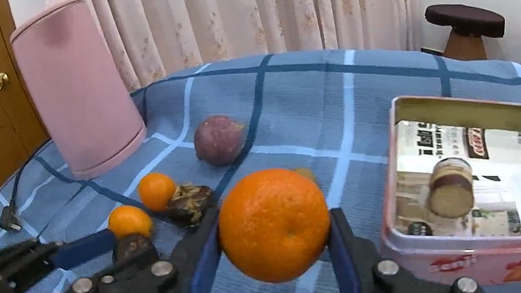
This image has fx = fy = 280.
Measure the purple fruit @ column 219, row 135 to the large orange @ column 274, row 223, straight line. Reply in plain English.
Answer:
The Euclidean distance from the purple fruit @ column 219, row 135 to the large orange @ column 274, row 223 measures 0.171 m.
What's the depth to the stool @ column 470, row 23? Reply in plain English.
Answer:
From the lens, the stool @ column 470, row 23 is about 1.333 m away.
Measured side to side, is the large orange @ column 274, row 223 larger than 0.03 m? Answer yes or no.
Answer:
yes
